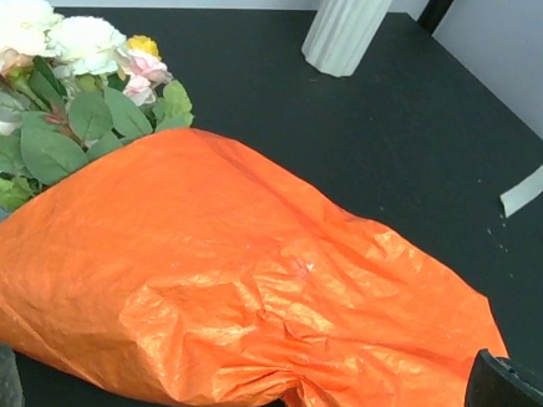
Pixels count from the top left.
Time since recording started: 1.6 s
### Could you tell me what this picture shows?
A large, crinkled orange plastic-like covering lies on a dark surface beside a bunch of pale flowers with green leaves, with a white ridged column-like object behind it.

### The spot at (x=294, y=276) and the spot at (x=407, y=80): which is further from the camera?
The spot at (x=407, y=80)

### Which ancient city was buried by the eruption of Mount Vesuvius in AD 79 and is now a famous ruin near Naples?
Pompeii was buried by that eruption.

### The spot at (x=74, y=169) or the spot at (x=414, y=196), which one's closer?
The spot at (x=74, y=169)

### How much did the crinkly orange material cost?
I can't tell its price from a photo.

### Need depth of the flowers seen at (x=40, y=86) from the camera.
0.329 m

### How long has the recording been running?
The recording has been running for 1.6 seconds.

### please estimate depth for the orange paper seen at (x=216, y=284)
0.304 m

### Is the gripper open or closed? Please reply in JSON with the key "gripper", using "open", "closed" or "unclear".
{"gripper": "unclear"}

